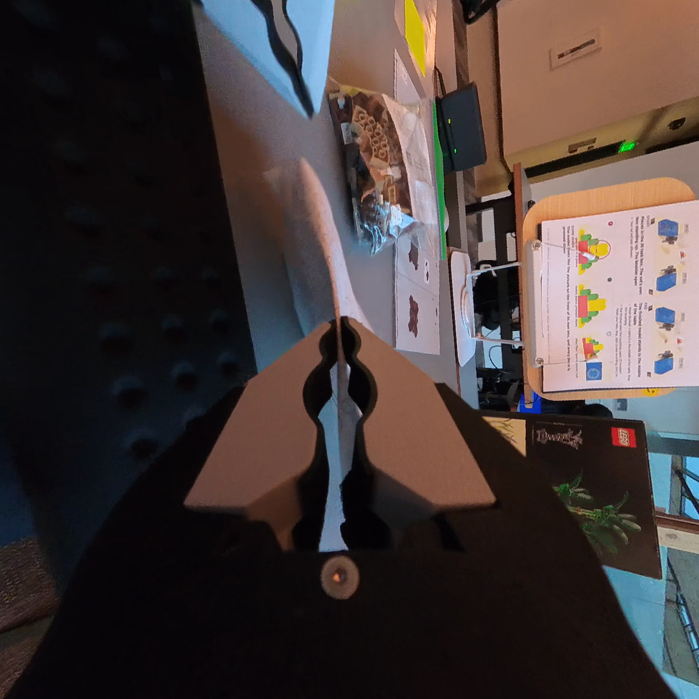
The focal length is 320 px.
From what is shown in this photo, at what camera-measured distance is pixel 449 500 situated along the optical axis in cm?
6.5

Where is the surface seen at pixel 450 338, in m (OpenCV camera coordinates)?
(0.186, -0.021, 0.603)

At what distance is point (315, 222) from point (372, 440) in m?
0.11

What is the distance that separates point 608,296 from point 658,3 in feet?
24.38

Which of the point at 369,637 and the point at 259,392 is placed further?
the point at 259,392

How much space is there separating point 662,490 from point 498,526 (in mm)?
5063

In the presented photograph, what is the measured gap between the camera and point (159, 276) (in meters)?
0.14

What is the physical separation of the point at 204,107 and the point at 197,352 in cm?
12.1

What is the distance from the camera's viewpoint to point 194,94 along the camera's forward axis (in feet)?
0.51

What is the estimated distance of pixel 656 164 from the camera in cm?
342.9

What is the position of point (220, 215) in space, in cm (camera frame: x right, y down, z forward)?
(-6.7, -6.9, 16.7)

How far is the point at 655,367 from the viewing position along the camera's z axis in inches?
20.89

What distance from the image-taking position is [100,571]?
0.176 feet

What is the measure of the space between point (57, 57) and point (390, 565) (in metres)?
0.18

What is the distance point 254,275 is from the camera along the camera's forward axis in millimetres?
210

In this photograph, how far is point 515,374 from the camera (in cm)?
173.7

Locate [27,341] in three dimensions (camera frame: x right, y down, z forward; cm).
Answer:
(-10.6, -0.3, 10.5)

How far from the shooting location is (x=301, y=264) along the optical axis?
16.8 cm

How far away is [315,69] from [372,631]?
20.9cm

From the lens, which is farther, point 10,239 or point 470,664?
point 10,239
